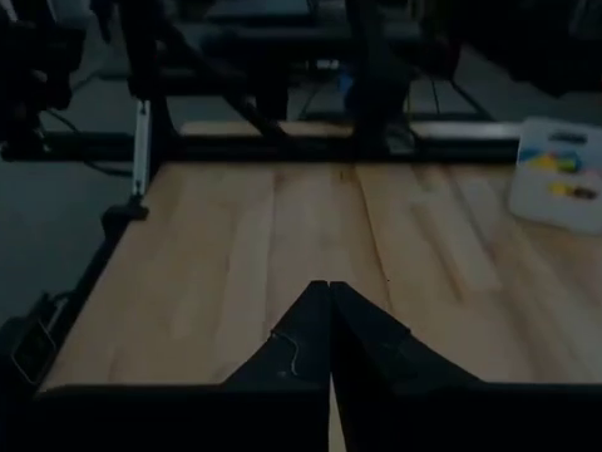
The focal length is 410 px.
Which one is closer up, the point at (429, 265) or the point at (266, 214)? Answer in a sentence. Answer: The point at (429, 265) is closest.
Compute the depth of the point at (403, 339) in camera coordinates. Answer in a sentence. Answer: I'd say 72 mm.
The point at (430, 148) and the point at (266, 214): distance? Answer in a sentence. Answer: It's about 339 mm.
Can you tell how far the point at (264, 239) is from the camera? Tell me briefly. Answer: Estimated at 532 mm.
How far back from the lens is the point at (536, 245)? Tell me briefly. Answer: Roughly 531 mm.
